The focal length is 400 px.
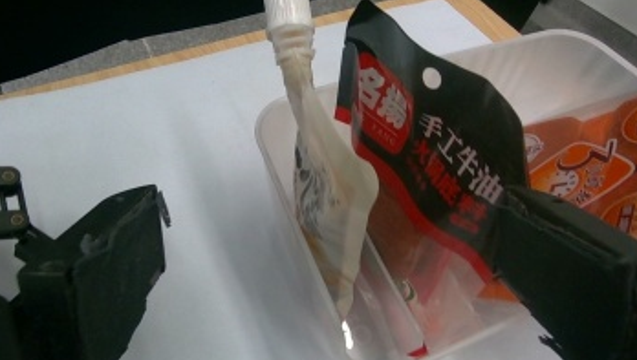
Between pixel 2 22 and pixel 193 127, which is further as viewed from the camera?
pixel 2 22

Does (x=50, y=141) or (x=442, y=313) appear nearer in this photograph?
(x=442, y=313)

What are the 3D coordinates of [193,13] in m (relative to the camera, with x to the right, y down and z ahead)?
(-0.406, -0.539, 1.262)

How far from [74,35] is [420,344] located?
1286mm

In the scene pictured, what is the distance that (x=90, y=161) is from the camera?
29.5 cm

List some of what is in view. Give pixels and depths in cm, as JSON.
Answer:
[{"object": "tub", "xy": [550, 64], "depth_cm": 28.7}, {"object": "pale squeeze pouch", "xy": [323, 190], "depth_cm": 13.2}]

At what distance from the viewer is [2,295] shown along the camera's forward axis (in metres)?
0.234

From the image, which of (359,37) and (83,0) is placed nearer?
(359,37)

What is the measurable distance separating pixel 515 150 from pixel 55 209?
0.287m

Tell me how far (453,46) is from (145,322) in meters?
0.368

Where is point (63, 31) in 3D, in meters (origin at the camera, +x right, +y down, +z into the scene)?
(-0.722, -0.420, 1.077)

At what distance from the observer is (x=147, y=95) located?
33.7 centimetres

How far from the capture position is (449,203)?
0.154m

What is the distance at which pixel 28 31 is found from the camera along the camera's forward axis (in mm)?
1017

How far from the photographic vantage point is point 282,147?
23.8cm

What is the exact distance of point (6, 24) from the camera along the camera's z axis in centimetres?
96.6

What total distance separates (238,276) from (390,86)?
0.502 feet

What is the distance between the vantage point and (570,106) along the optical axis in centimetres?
28.8
